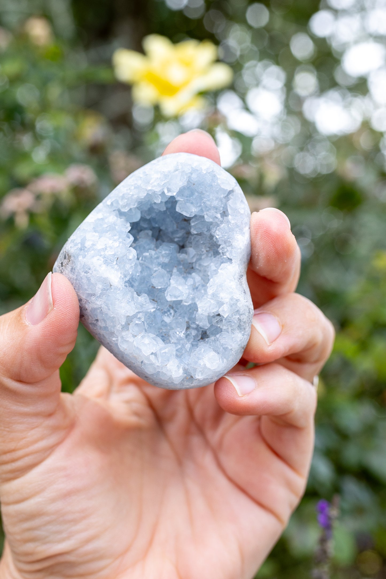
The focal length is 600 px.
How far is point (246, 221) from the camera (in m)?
0.274
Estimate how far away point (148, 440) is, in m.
0.331
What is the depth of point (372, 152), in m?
0.530
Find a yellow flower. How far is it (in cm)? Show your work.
Position in the image: (172, 72)
Edges: (115, 70), (232, 76)
Apparent size = √((232 − 115)² + (76 − 70)²) = 117 px
Real size ≈ 8.5 cm
Distance from the camera = focal length × real size / apparent size = 600 × 8.5 / 117 = 43.6 cm
